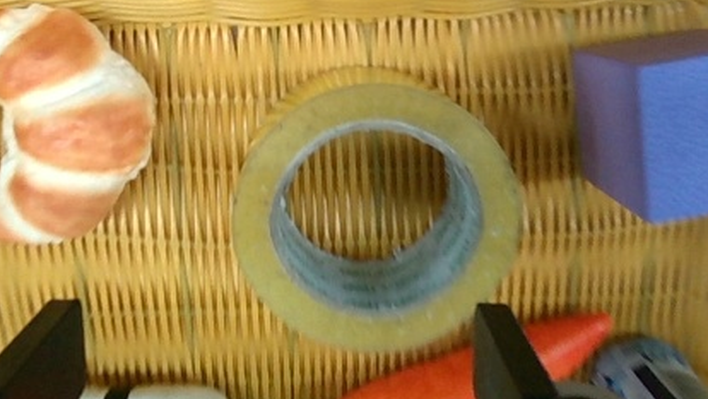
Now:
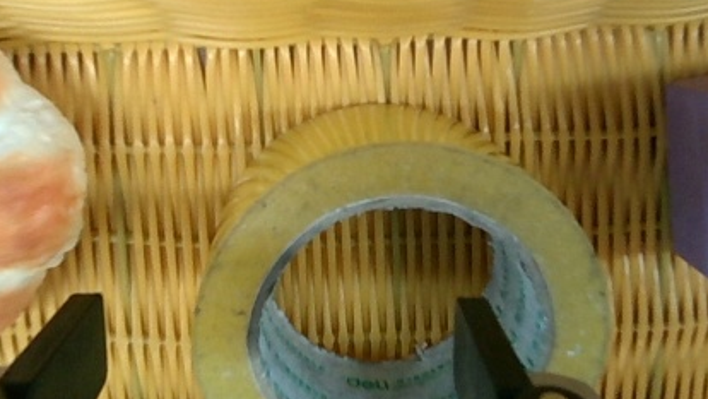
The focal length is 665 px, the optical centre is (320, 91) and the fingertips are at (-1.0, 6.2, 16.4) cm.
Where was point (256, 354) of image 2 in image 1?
[275, 233]
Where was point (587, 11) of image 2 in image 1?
out of view
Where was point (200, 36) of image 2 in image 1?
[234, 17]
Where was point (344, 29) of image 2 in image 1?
[337, 12]
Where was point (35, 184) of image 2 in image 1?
[124, 115]
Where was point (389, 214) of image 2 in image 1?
[369, 142]
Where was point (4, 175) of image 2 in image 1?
[104, 108]
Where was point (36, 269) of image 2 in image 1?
[122, 177]
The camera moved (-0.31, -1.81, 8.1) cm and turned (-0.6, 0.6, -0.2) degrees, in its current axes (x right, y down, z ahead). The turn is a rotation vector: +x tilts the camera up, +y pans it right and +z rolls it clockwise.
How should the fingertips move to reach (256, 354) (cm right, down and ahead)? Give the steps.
Match in image 1: (275, 233)
Lens distortion: small
With the camera's turn undone = (275, 233) rotated by (0.6, -0.6, 0.2) degrees = (268, 226)
Parallax in y = 226 - 354 = -128 px
Pixels from centre = 226 - 91 = 135 px
Depth = (focal length * move down - pixels from centre * move ahead) / parallax = (665 * (-1.81) - 135 * 8.1) / (-128) = (-1203.65 - 1093.5) / (-128) = -2297.15 / (-128) = 17.9 cm
Right of the camera = (x - centre x) * depth / focal length = (256 - 320) * 17.9 / 665 = -1.7 cm
Down from the camera = (y - centre y) * depth / focal length = (354 - 91) * 17.9 / 665 = 7.1 cm
Offset = (right, down, depth) - fingertips = (-1.7, 7.1, 17.9) - (-1.0, 6.2, 16.4) = (-0.7, 0.9, 1.5) cm
Would closing now pinch that exact spot? maybe
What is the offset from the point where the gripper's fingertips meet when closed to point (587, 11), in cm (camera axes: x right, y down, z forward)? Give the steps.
Match in image 1: out of view, so can't triangulate
Depth by eye ≈ 20.1 cm
Right of the camera = (x - centre x) * depth / focal length = (587 - 320) * 20.1 / 665 = 8.1 cm
Down from the camera = (y - centre y) * depth / focal length = (11 - 91) * 20.1 / 665 = -2.4 cm
Offset = (right, down, depth) - fingertips = (8.1, -2.4, 20.1) - (-1.0, 6.2, 16.4) = (9.1, -8.6, 3.7) cm
Would closing now pinch that exact spot? no
